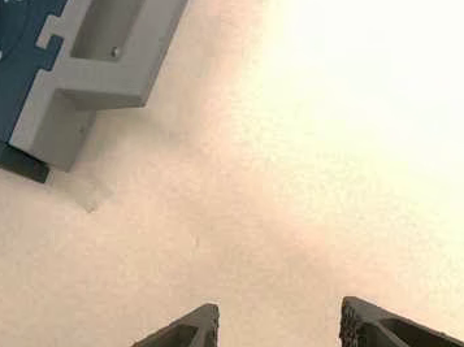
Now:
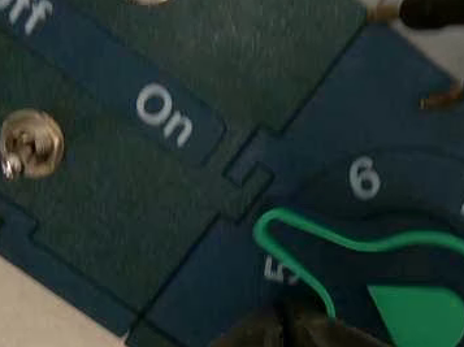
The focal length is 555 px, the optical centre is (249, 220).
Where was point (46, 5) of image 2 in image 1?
out of view
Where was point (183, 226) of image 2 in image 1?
out of view
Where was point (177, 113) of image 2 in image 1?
out of view
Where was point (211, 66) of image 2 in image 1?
out of view
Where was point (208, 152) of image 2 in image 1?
out of view
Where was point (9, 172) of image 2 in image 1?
out of view
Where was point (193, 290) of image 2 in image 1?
out of view
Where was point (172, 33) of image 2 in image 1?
out of view
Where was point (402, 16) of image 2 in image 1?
out of view
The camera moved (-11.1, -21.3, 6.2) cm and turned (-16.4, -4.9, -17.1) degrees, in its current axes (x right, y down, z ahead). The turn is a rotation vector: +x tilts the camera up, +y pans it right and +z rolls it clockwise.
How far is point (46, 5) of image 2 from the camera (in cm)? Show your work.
In image 1: out of view, so can't triangulate
Depth ≈ 13.5 cm
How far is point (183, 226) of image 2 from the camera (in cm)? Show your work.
In image 1: out of view, so can't triangulate
Depth ≈ 14.7 cm
